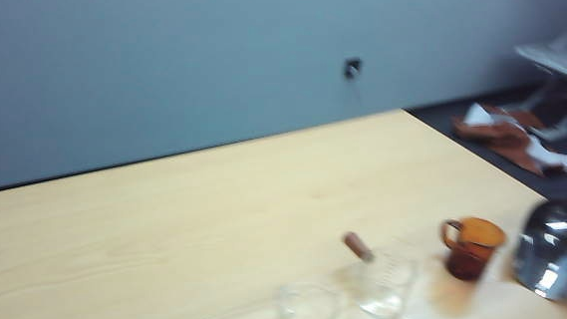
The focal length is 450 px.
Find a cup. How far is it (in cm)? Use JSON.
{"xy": [477, 239], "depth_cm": 54.7}
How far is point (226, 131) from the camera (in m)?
1.977
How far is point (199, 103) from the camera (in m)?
1.822
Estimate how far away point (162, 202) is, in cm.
65.3
